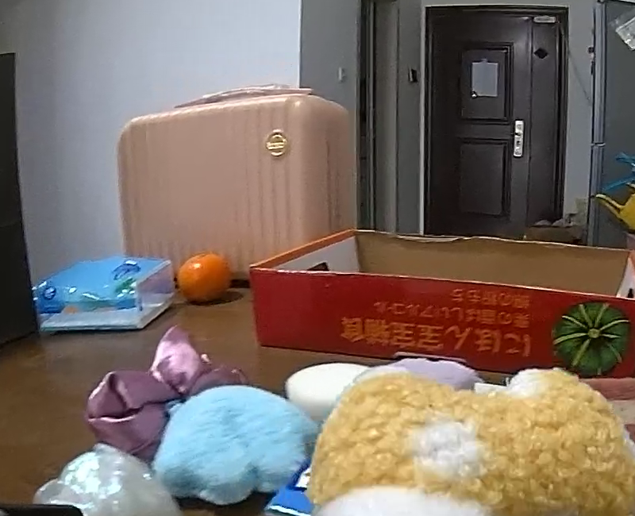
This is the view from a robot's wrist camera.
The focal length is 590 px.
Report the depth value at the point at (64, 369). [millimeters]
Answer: 508
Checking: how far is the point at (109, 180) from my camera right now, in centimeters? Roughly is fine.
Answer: 358
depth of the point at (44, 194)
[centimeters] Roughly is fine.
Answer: 386
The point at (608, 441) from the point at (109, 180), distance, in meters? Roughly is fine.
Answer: 3.76
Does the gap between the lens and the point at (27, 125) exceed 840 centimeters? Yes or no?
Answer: no
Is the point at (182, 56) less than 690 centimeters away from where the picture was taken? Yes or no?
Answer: yes
